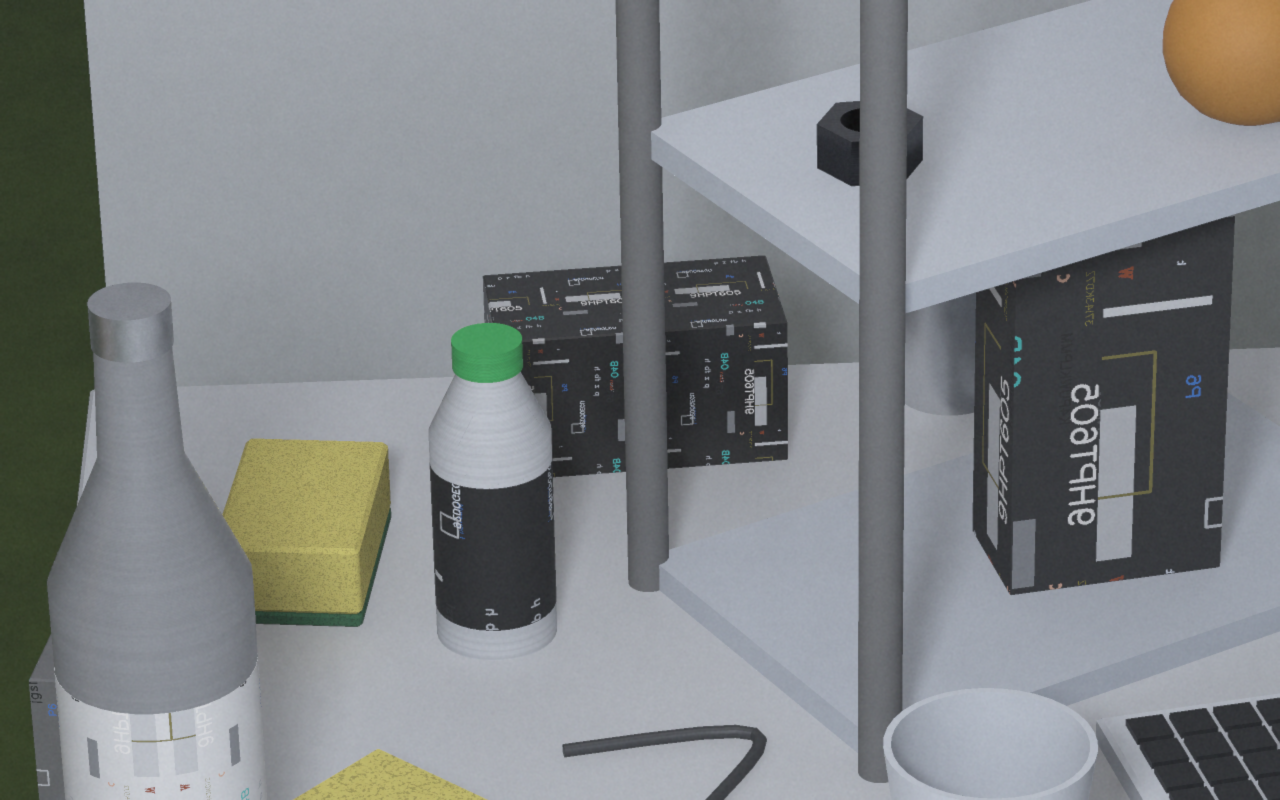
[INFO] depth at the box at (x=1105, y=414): 2.14 m.
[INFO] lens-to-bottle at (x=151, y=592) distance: 1.82 m.
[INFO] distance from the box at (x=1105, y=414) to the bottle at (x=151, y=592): 0.50 m.
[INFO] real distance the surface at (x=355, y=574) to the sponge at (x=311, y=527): 0.03 m.
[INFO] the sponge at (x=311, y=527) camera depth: 2.18 m.
